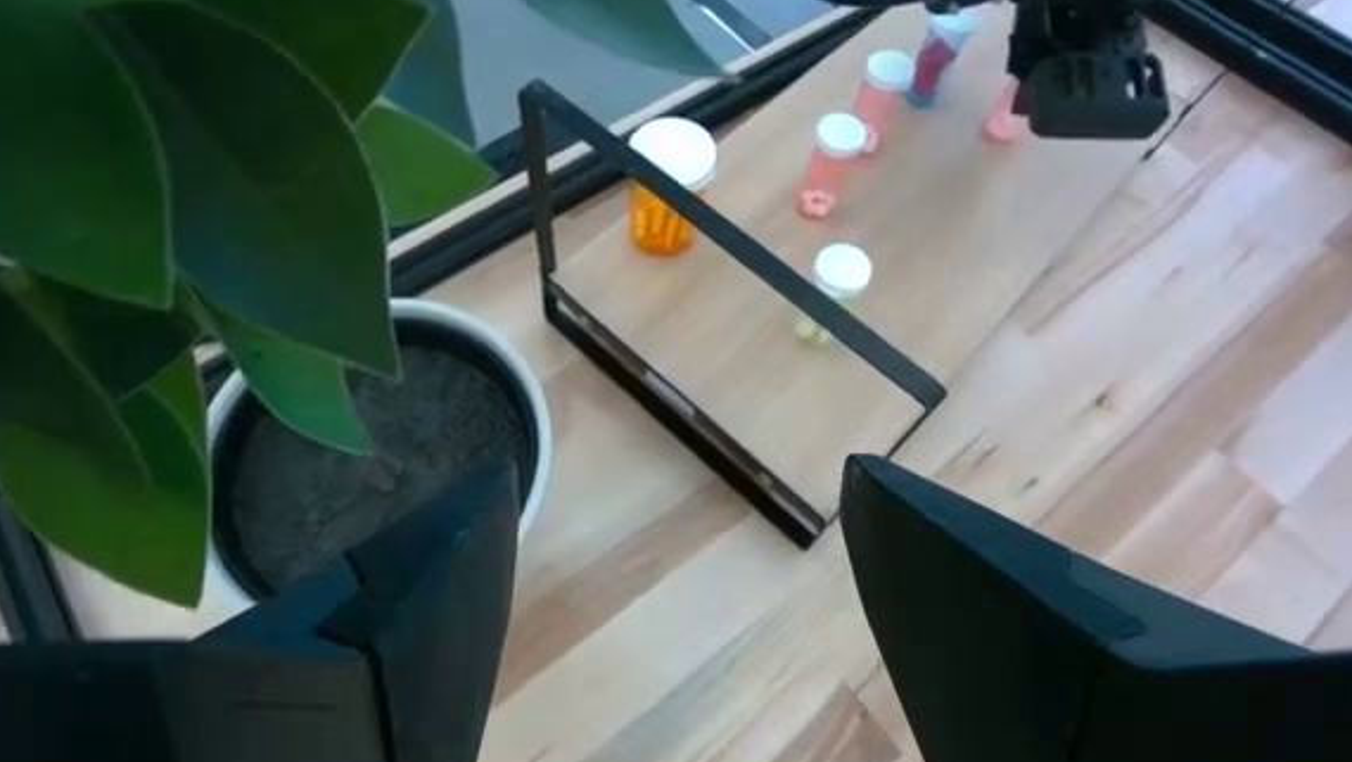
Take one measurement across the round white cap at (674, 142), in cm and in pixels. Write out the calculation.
Physical size ≈ 4.2 cm
Endpoints: (649, 124), (712, 170)
Apparent size = √((712 − 649)² + (170 − 124)²) = 78 px
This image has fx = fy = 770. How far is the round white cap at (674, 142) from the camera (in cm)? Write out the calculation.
Distance = focal length × physical size / apparent size = 770 × 4.2 / 78 = 41.5 cm
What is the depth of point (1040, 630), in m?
0.06
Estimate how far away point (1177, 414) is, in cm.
44.8
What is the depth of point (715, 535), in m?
0.41
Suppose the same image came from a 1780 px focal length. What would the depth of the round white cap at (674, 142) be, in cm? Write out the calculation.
Distance = focal length × physical size / apparent size = 1780 × 4.2 / 78 = 95.8 cm
